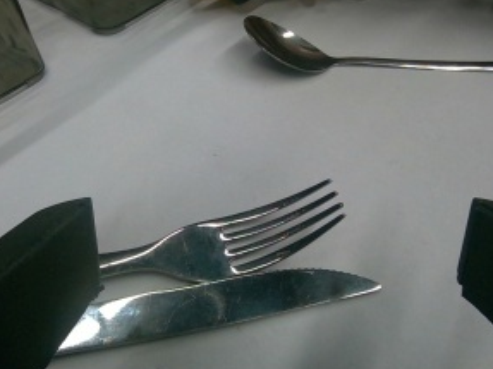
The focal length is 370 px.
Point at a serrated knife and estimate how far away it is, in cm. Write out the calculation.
Pixel: (169, 313)
Endpoints: (212, 283), (220, 326)
Apparent size = √((220 - 212)² + (326 - 283)²) = 44 px
Actual size ≈ 1.4 cm
Distance from the camera = focal length × actual size / apparent size = 370 × 1.4 / 44 = 11.8 cm
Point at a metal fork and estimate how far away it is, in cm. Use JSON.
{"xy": [200, 254], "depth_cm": 13.2}
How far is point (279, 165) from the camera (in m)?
0.161
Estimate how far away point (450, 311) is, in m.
0.129
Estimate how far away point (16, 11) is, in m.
0.156
